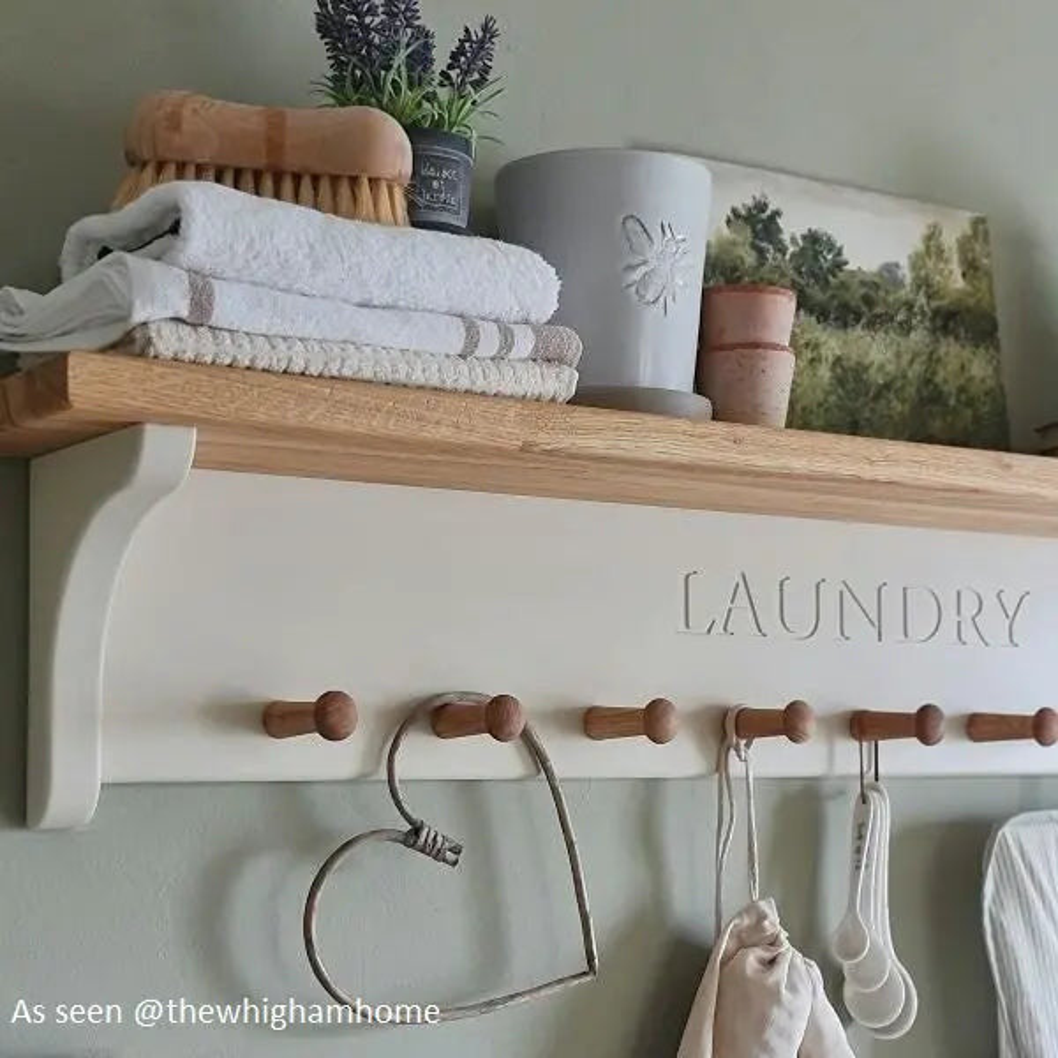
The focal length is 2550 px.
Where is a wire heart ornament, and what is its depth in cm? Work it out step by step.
Position in the image: (450, 859)
Opposite edges: (387, 782), (581, 983)
Size in pixels = √((581 - 387)² + (983 - 782)²) = 279 px
True size ≈ 15.8 cm
Depth = focal length · true size / size in pixels = 2550 · 15.8 / 279 = 144.4 cm
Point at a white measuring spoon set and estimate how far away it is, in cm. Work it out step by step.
Position in the image: (871, 930)
Opposite edges: (864, 787), (880, 1037)
Size in pixels = √((880 - 864)² + (1037 - 787)²) = 251 px
True size ≈ 15.6 cm
Depth = focal length · true size / size in pixels = 2550 · 15.6 / 251 = 158.5 cm
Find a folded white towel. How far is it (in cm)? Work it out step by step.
Position in the image: (321, 254)
Opposite edges: (78, 223), (558, 290)
Size in pixels = √((558 - 78)² + (290 - 223)²) = 485 px
True size ≈ 24.1 cm
Depth = focal length · true size / size in pixels = 2550 · 24.1 / 485 = 126.7 cm
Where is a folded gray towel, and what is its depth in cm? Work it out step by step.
Position in the image: (348, 362)
Opposite edges: (115, 348), (573, 387)
Size in pixels = √((573 - 115)² + (387 - 348)²) = 460 px
True size ≈ 22.9 cm
Depth = focal length · true size / size in pixels = 2550 · 22.9 / 460 = 126.9 cm
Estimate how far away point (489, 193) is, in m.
1.532
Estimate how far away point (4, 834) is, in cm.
137.4
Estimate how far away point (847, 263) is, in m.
1.647
